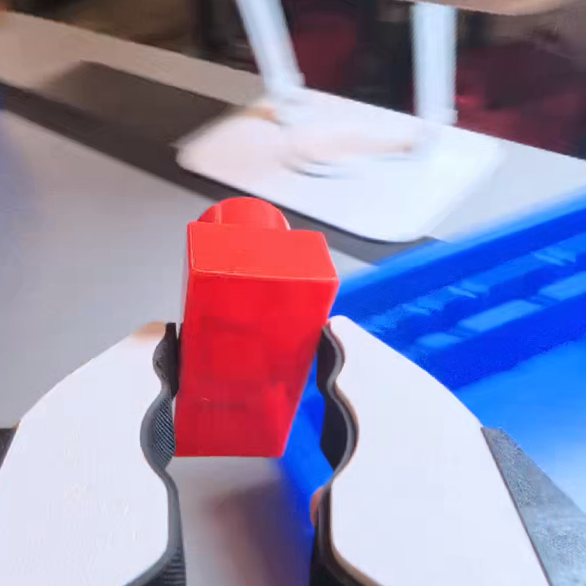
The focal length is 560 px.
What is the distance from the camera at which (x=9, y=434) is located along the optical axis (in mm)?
87

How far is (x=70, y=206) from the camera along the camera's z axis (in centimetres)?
47.0

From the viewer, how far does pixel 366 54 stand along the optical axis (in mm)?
2231

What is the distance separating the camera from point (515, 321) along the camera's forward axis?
28.7 centimetres

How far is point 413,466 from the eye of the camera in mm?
85

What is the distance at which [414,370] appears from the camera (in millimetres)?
108

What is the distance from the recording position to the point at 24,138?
22.34 inches

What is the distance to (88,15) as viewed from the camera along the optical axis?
10.632ft
